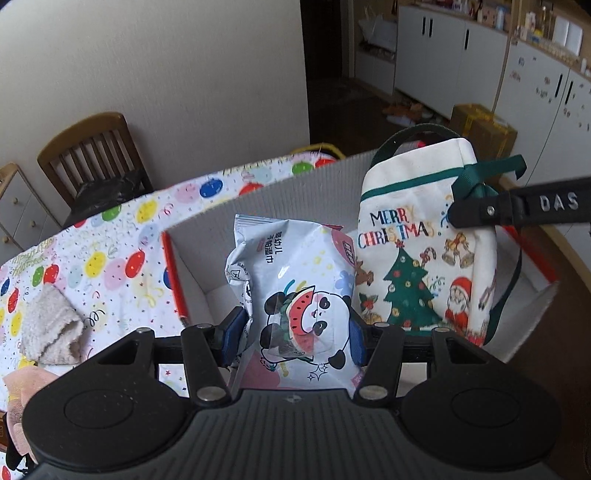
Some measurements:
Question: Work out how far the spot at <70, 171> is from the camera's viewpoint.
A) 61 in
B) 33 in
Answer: B) 33 in

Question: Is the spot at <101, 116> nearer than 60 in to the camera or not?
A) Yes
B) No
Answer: A) Yes

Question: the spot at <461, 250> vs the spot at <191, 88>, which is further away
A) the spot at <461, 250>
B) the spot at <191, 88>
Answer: B) the spot at <191, 88>

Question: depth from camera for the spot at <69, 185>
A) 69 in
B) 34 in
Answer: B) 34 in

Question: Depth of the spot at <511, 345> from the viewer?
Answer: 5 in

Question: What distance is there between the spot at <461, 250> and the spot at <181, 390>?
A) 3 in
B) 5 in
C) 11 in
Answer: C) 11 in

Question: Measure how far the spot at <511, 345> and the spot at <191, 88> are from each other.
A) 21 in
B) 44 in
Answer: B) 44 in

